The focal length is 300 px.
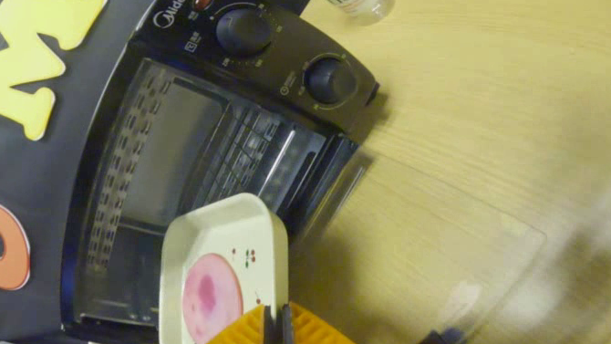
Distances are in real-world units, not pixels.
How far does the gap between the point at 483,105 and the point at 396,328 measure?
187 millimetres

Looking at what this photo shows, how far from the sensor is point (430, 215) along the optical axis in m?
0.185

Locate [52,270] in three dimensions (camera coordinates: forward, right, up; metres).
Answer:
(0.481, -0.628, -0.270)

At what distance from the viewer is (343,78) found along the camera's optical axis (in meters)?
0.195

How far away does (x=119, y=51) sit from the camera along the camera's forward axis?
0.432m

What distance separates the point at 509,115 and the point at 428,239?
112 mm

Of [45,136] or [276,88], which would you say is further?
[45,136]

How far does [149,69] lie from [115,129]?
47 millimetres

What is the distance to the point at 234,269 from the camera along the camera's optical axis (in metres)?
0.171

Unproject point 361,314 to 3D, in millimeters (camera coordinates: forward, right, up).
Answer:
(196, 46, -122)

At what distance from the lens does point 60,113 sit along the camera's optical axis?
416 mm

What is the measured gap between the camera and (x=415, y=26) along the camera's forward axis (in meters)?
0.245

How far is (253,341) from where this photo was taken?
99mm

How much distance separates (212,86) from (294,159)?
0.097m

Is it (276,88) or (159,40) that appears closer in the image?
(159,40)

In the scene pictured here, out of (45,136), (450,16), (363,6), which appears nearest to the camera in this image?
(450,16)

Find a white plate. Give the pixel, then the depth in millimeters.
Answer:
(224, 241), 189 millimeters

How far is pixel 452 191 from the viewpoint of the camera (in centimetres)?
17.8
